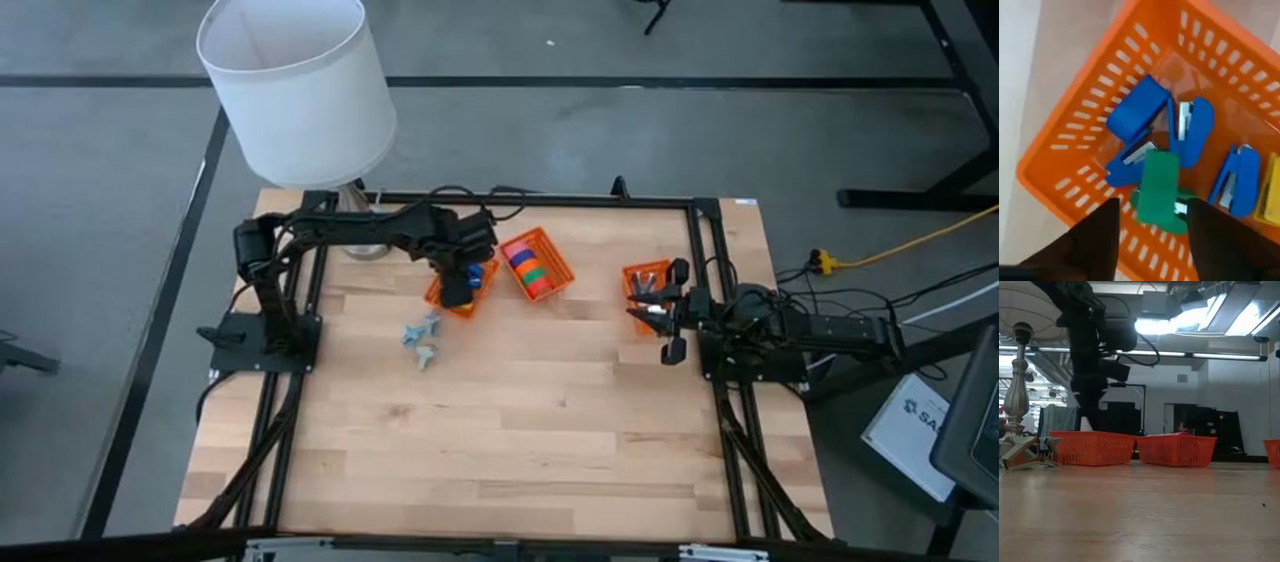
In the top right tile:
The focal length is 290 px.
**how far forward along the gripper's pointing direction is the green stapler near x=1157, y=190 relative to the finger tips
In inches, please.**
1.3 inches

